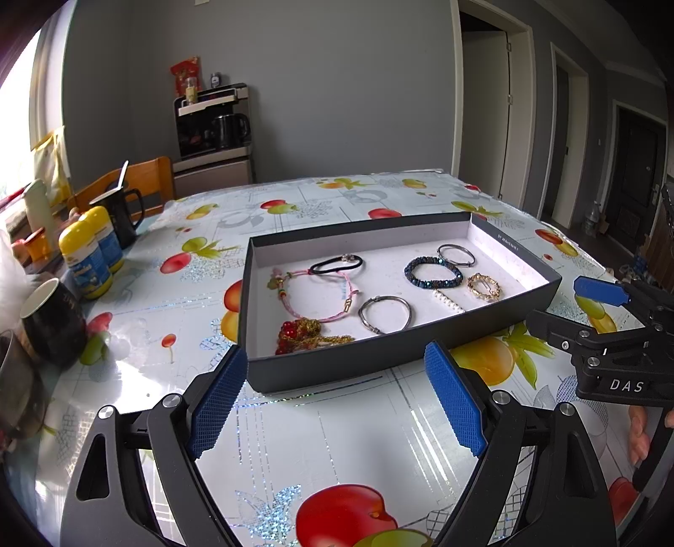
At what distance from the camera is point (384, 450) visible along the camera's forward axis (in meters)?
0.13

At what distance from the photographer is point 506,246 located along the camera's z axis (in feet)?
0.85

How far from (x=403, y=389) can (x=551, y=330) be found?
10.5 centimetres

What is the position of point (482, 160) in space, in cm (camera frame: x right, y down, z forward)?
(127.2, -103.5, 184.0)

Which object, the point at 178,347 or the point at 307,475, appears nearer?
the point at 307,475

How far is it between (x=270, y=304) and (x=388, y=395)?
0.14m

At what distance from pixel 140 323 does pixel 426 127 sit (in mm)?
1691

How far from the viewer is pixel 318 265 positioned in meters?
0.28

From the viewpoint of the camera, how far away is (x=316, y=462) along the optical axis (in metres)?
0.12

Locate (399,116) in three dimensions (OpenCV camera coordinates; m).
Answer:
(0.370, -0.960, 1.290)

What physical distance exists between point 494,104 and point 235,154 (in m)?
2.11

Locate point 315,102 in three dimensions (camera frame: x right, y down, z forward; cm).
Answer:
(-11.6, -94.3, 115.3)

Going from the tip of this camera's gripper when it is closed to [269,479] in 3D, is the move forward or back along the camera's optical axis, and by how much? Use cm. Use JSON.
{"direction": "back", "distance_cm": 1.8}

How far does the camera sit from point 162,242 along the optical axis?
14.84 inches

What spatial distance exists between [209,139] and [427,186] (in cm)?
110.3

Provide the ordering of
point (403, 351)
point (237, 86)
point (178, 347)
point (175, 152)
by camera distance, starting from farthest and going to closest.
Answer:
1. point (175, 152)
2. point (237, 86)
3. point (178, 347)
4. point (403, 351)

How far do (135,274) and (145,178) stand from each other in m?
0.44

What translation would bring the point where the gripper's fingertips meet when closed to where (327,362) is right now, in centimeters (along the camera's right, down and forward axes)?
(-0.6, 1.6, 2.2)

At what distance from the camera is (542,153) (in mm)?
1584

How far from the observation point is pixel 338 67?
105.1 centimetres

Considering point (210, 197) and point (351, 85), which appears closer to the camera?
point (210, 197)

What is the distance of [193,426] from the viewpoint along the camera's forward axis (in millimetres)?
61

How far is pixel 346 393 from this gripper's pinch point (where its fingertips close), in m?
0.05

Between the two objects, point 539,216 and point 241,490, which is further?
point 539,216

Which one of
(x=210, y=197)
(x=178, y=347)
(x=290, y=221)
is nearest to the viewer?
(x=178, y=347)

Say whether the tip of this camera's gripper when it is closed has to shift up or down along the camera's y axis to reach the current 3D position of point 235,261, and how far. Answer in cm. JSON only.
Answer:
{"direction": "up", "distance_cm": 5.6}

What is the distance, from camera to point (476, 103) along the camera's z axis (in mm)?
1530
